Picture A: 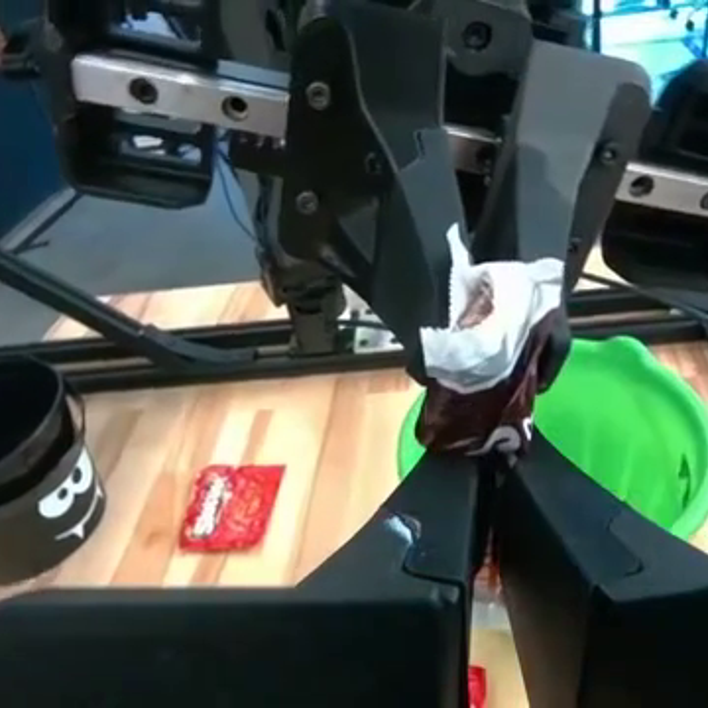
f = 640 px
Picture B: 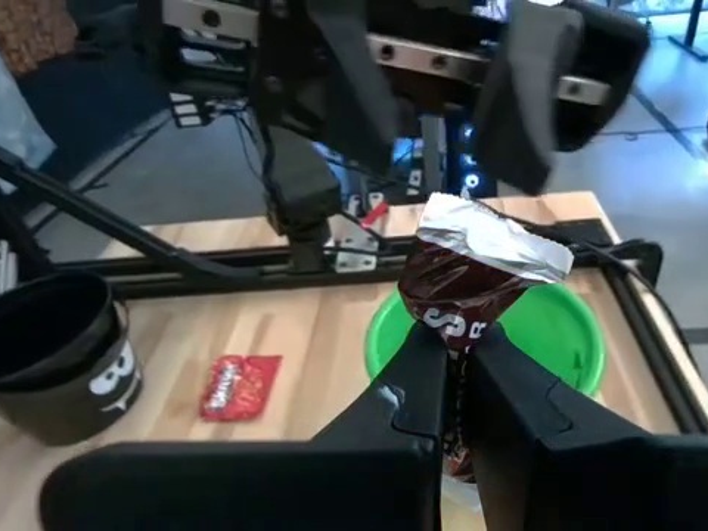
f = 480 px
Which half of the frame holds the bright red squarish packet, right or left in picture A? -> left
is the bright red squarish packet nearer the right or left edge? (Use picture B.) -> left
